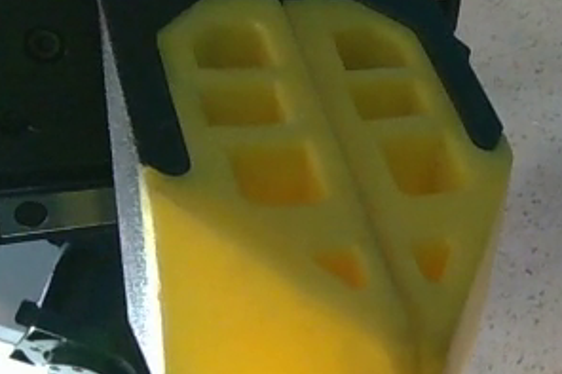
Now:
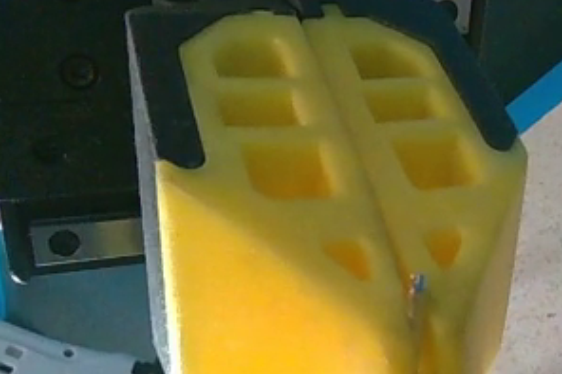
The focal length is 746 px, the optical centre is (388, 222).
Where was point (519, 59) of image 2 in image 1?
out of view
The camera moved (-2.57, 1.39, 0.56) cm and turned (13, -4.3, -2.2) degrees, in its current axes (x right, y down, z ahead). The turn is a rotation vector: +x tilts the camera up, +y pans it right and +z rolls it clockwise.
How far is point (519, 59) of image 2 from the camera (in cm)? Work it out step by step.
In image 1: out of view, so can't triangulate
Depth by eye ≈ 69.0 cm
